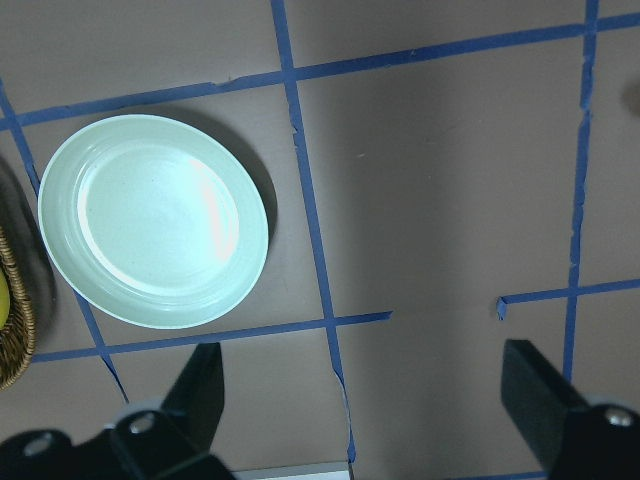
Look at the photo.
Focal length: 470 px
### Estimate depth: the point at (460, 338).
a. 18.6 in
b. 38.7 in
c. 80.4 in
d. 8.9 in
a

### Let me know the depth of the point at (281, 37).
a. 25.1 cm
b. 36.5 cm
b

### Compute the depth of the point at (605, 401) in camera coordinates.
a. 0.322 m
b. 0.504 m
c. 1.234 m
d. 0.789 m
b

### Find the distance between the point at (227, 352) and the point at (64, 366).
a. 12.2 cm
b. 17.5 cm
b

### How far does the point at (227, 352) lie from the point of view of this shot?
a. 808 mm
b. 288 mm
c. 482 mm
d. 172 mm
c

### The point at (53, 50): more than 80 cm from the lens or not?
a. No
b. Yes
a

